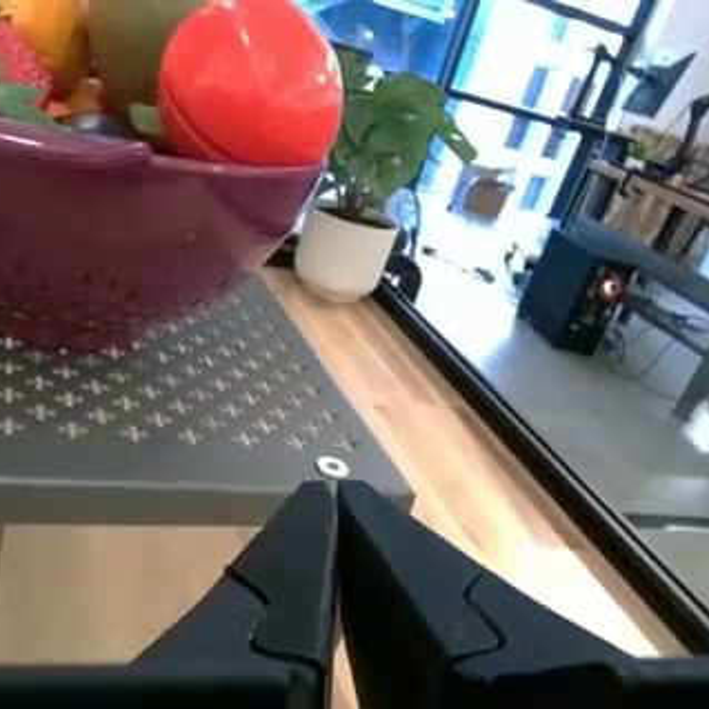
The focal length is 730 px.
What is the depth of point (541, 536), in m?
0.456
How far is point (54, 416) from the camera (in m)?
0.189
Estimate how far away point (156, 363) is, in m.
0.232
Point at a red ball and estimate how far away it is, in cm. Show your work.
Pixel: (252, 87)
Edge pixels: (161, 83), (341, 83)
Span in the image = 341 - 161 = 180 px
Real span ≈ 4.9 cm
Depth = focal length · real span / span in the image = 730 · 4.9 / 180 = 19.9 cm
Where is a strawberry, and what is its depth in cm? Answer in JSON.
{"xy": [1, 43], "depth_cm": 18.2}
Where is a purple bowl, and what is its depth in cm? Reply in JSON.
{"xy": [90, 234], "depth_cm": 16.2}
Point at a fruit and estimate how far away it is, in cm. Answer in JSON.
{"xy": [123, 52], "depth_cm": 22.3}
